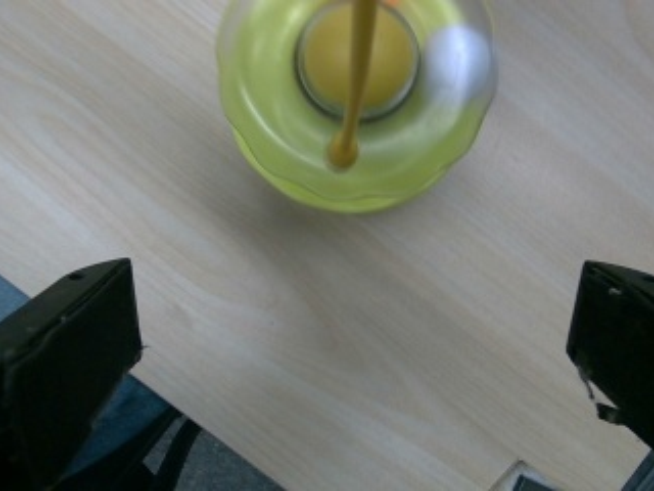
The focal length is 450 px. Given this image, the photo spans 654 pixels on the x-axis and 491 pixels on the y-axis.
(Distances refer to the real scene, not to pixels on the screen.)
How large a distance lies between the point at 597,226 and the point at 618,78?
0.206 ft

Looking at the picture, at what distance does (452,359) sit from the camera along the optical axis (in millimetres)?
189

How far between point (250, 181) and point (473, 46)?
3.84 inches

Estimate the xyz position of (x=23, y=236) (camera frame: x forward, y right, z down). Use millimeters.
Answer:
(182, -128, -4)

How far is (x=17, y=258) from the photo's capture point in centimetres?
18.2

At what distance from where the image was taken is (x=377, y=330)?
0.616 ft

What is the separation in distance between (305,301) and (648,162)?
157 millimetres

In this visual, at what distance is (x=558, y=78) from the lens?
18.9 cm

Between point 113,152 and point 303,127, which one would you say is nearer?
point 303,127

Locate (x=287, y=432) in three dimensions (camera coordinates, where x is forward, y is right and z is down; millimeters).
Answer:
(187, -17, 79)

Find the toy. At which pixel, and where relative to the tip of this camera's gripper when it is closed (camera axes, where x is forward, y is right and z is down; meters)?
(356, 101), offset (0.006, 0.002, -0.045)

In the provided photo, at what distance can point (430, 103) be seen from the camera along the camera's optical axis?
0.427ft

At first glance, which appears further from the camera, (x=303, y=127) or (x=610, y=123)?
(x=610, y=123)

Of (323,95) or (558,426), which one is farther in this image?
(558,426)

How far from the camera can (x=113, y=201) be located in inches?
7.21

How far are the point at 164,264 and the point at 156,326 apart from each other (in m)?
0.026

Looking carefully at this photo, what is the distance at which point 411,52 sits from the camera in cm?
12.8

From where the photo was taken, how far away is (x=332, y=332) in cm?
18.7
